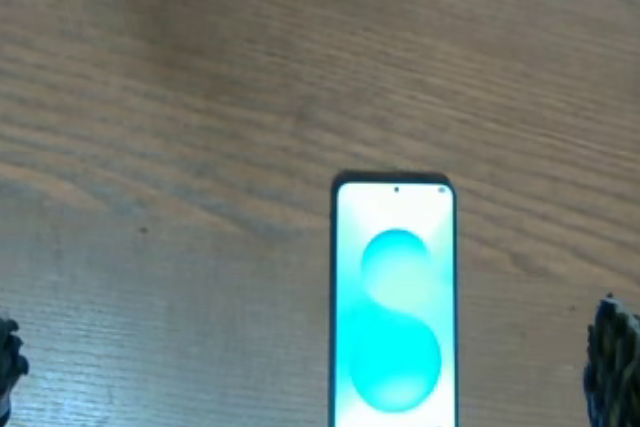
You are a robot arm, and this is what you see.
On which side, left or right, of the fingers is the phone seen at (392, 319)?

Right, judging by the image.

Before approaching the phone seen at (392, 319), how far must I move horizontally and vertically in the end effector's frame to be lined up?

It's 4.8 cm to the right and 17.7 cm down.

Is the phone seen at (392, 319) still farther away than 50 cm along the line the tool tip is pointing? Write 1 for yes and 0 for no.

0

